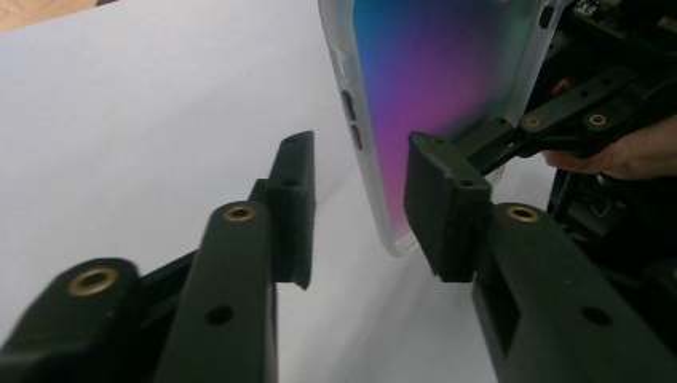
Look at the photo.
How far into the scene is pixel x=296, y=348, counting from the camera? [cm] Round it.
About 23 centimetres from the camera.
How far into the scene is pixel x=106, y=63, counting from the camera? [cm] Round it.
About 31 centimetres from the camera.
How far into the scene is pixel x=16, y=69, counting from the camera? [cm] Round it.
About 28 centimetres from the camera.
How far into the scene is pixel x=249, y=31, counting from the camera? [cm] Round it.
About 40 centimetres from the camera.
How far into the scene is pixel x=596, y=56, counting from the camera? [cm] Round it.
About 16 centimetres from the camera.
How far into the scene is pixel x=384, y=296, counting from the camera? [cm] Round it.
About 27 centimetres from the camera.
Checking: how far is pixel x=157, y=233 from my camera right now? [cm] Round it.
24 centimetres.
